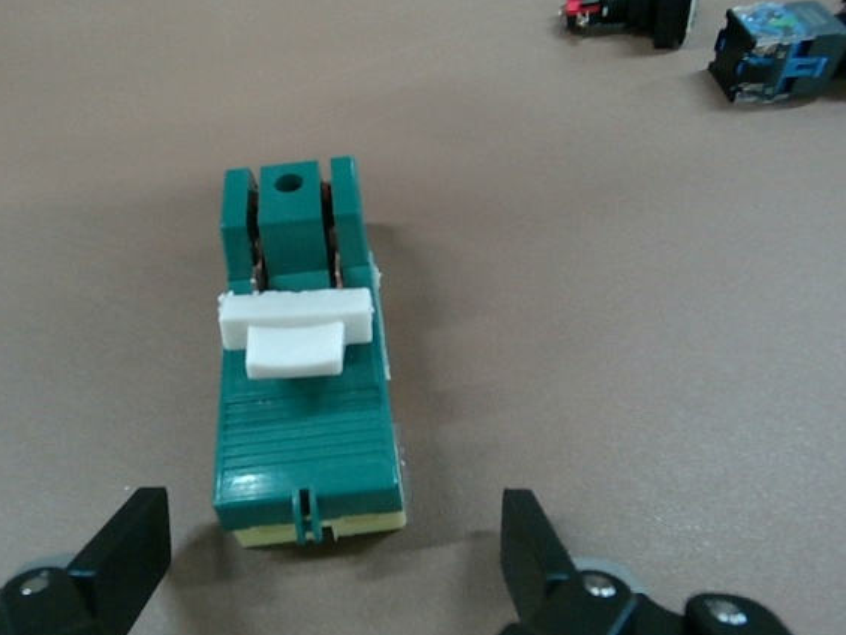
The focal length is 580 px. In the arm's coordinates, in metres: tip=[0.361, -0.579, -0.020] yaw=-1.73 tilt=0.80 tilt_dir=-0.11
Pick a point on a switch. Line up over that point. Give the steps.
Switch: pixel (304, 388)
Spot straight below the gripper: (335, 523)
Error right in the picture: about -0.004 m
Error up in the picture: about 0.020 m
Picture right, in the arm's axes = (cos(yaw), sin(yaw)) = (cos(-1.73), sin(-1.73)) = (-0.159, -0.987)
Picture up, in the arm's axes = (-sin(yaw), cos(yaw)) = (0.987, -0.159)
Move = error right * picture right + error up * picture up = -0.004 * (-0.159, -0.987) + 0.020 * (0.987, -0.159) = (0.020, 0.001) m
Goal = tip + move = (0.361, -0.579) + (0.020, 0.001) = (0.381, -0.578) m
Length of the move = sqrt(0.020^2 + 0.001^2) = 0.02002 m
Lined up to begin with (within 0.02 m)? 0.02002 >= 0.02, so no
